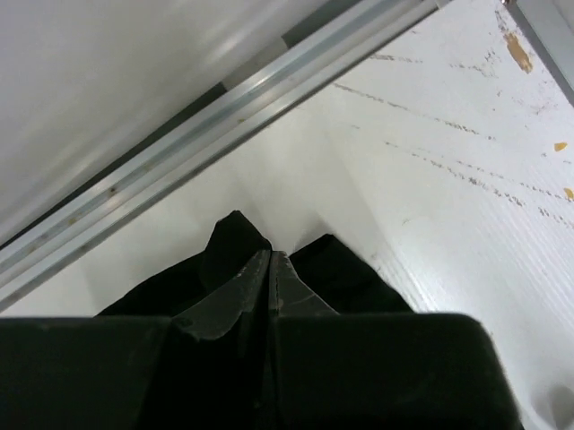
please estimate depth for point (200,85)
Maybe 11.5 inches.

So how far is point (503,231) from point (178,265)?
I'd say 9.7 inches.

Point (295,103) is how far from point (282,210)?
About 3.2 inches.

